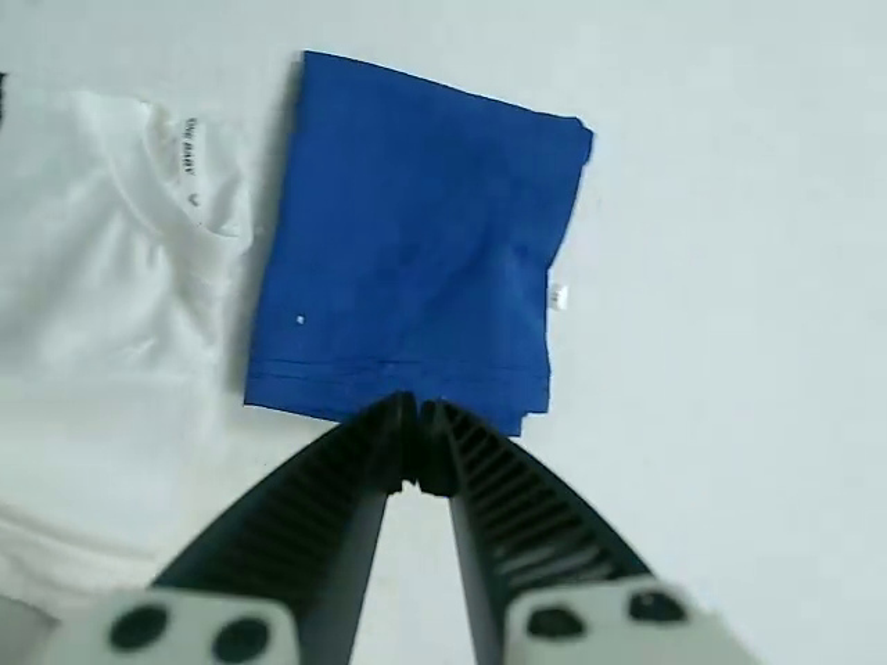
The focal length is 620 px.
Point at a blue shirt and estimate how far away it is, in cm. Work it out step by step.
Location: (416, 236)
Endpoints: (276, 227), (548, 277)
Span in pixels = sqrt((548 - 276)**2 + (277 - 227)**2) = 277 px
Real span ~ 13.0 cm
Distance = focal length * real span / span in pixels = 620 * 13.0 / 277 = 29.1 cm
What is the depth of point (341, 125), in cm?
28.6
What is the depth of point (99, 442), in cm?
26.7
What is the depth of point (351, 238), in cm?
28.3
